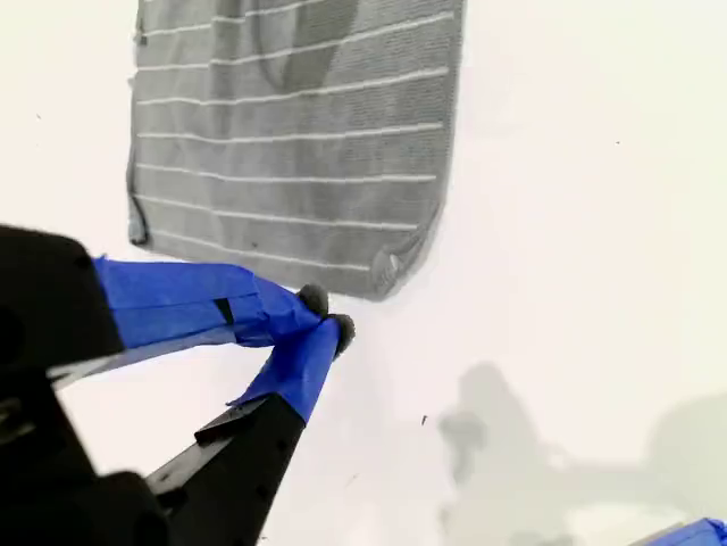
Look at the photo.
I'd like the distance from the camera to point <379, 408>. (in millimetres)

Estimated at 277 millimetres.

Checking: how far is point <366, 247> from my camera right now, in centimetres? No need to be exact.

Point <366, 247> sits about 28 centimetres away.

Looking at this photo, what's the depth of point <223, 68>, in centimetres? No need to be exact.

Maybe 36 centimetres.

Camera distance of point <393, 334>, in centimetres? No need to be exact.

Estimated at 27 centimetres.

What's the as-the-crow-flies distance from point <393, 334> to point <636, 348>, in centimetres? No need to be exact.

They're about 12 centimetres apart.

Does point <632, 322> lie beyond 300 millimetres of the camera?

no

